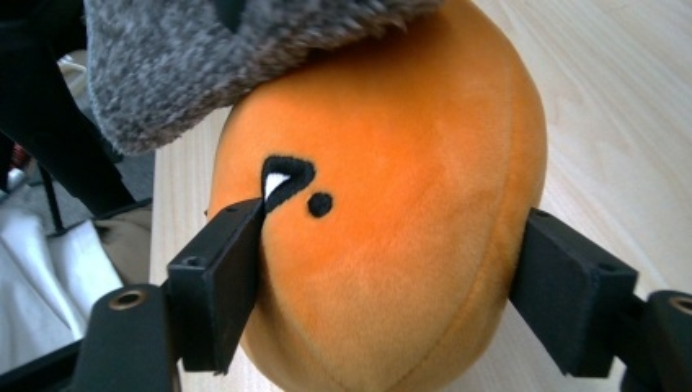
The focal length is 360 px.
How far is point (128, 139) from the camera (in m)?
0.116
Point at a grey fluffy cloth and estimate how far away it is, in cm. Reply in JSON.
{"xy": [173, 67], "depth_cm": 9.9}
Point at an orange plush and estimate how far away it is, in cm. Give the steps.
Pixel: (385, 144)
Edges: (261, 239), (543, 169)
Apparent span = sqrt((543 - 261)**2 + (239 - 169)**2) = 291 px
Physical span ~ 6.6 cm
Depth = focal length * physical span / apparent span = 360 * 6.6 / 291 = 8.2 cm
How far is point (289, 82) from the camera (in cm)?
9.8
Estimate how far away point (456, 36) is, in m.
0.079
